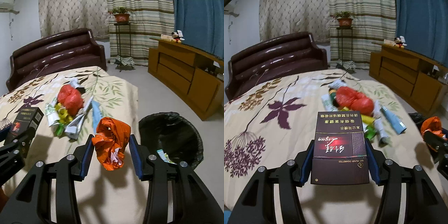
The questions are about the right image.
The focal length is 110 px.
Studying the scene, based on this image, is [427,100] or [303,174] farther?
[427,100]

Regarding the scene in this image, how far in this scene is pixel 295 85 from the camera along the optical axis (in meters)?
0.377

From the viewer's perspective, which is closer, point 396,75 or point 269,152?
point 269,152

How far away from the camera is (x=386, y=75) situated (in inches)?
57.84

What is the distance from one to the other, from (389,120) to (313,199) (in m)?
0.203

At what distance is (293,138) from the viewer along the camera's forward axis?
0.616 ft

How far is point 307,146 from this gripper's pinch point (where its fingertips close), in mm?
75

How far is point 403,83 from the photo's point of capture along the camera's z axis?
118.6 centimetres

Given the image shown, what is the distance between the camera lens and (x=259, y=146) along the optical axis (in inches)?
6.64

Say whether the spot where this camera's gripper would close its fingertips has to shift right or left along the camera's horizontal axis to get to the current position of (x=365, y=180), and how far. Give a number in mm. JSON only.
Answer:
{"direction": "right", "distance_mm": 22}

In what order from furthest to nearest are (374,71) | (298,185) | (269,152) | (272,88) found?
(374,71) → (272,88) → (269,152) → (298,185)

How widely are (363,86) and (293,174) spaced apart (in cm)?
32.4

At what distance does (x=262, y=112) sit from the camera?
9.96 inches

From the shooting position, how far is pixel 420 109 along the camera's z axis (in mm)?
1011

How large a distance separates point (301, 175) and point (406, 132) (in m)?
0.209

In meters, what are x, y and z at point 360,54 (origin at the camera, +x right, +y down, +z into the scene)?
(0.498, -1.227, 1.953)

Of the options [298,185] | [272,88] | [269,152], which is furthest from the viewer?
[272,88]

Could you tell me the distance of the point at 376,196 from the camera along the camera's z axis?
0.336 feet

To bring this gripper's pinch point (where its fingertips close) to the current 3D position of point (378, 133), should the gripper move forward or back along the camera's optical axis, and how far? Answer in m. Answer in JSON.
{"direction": "forward", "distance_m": 0.044}

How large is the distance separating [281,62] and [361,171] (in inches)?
84.17

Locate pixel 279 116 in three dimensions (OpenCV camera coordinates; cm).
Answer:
(-14.2, 0.9, 23.7)

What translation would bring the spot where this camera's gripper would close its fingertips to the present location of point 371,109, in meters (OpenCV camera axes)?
(0.067, -0.044, 0.074)

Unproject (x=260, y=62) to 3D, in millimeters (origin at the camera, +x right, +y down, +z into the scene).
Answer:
(-1442, -962, 1489)

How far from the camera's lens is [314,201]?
10.2 cm

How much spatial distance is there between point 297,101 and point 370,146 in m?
0.242

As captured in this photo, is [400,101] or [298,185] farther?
[400,101]

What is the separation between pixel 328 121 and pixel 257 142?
0.177 metres
